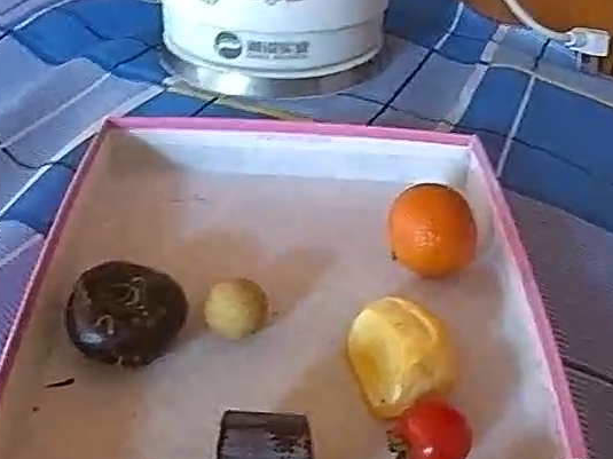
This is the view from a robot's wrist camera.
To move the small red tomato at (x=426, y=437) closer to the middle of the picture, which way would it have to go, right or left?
left
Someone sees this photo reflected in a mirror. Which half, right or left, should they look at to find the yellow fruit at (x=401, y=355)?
left
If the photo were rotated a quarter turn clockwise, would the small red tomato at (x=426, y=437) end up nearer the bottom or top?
bottom
